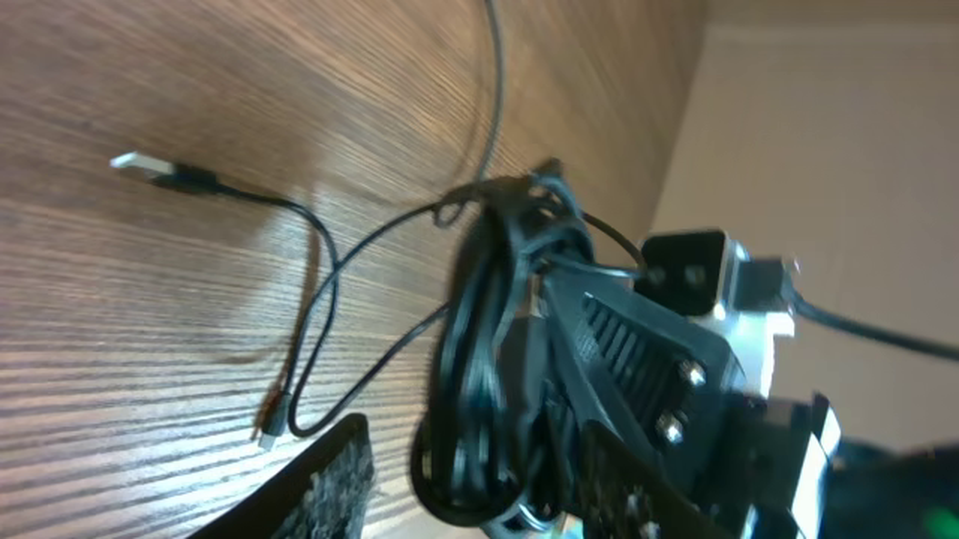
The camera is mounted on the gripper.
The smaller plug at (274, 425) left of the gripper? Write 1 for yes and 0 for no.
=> 1
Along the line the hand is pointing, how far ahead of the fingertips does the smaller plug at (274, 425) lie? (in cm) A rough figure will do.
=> The forward distance from the fingertips along the gripper's pointing direction to the smaller plug at (274, 425) is 11 cm.
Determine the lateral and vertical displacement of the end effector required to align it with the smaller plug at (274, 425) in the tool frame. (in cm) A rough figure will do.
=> The in-plane displacement from the gripper axis to the smaller plug at (274, 425) amounts to 10 cm to the left and 10 cm down.
